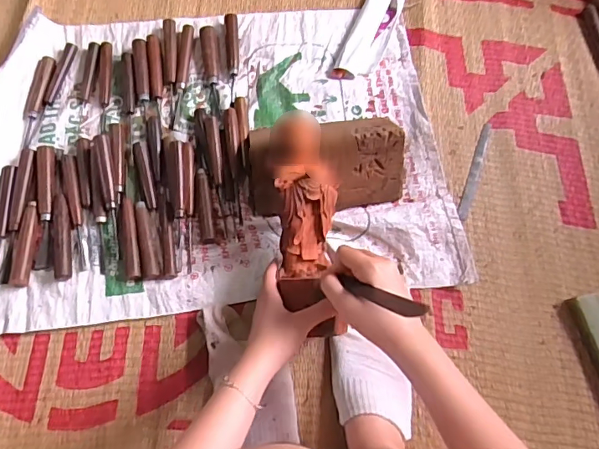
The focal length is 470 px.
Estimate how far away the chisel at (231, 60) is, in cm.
73.5
